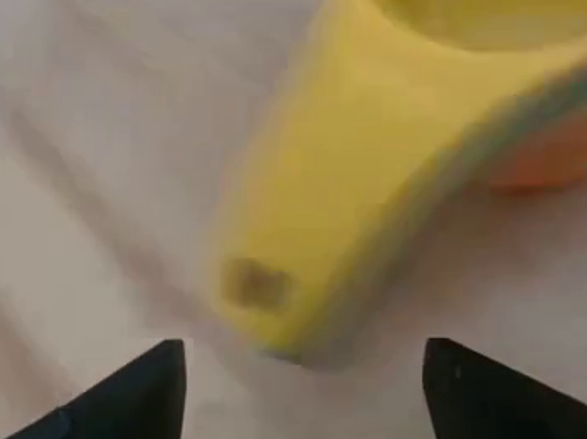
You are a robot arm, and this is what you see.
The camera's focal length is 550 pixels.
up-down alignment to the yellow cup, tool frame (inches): up 2.3
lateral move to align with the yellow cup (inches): right 1.1
